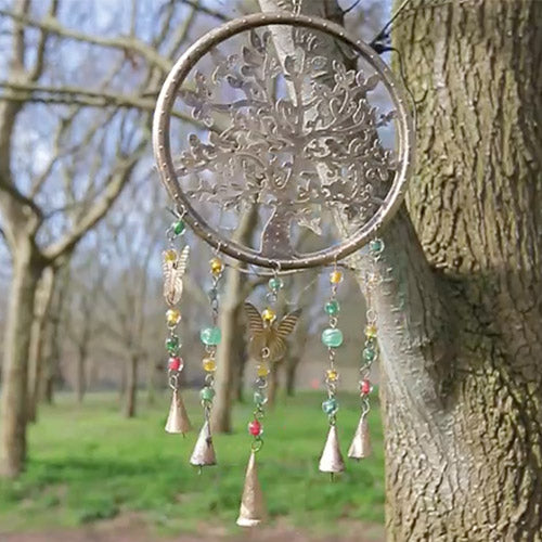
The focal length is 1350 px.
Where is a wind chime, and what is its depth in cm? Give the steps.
Location: (300, 194)
Endpoints: (257, 524), (287, 16)
Span in pixels = sqrt((287 - 257)^2 + (524 - 16)^2) = 509 px
Physical span ≈ 32.2 cm
Distance from the camera = focal length * physical span / span in pixels = 1350 * 32.2 / 509 = 85.4 cm
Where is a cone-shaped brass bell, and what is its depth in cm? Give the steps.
Location: (252, 498)
Endpoints: (250, 526), (253, 451)
Span in pixels = sqrt((253 - 250)^2 + (526 - 451)^2) = 75 px
Physical span ≈ 5.0 cm
Distance from the camera = focal length * physical span / span in pixels = 1350 * 5.0 / 75 = 90.0 cm
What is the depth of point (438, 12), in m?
1.061
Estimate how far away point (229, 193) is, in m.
0.841
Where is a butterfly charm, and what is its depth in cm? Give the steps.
Location: (173, 273)
Endpoints: (170, 306), (176, 250)
Span in pixels = sqrt((176 - 170)^2 + (306 - 250)^2) = 56 px
Physical span ≈ 3.5 cm
Distance from the camera = focal length * physical span / span in pixels = 1350 * 3.5 / 56 = 84.4 cm
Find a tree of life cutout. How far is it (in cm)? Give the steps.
Location: (287, 138)
Endpoints: (194, 84), (383, 194)
Span in pixels = sqrt((383 - 194)^2 + (194 - 84)^2) = 219 px
Physical span ≈ 13.8 cm
Distance from the camera = focal length * physical span / span in pixels = 1350 * 13.8 / 219 = 85.1 cm
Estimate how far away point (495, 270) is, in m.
1.021
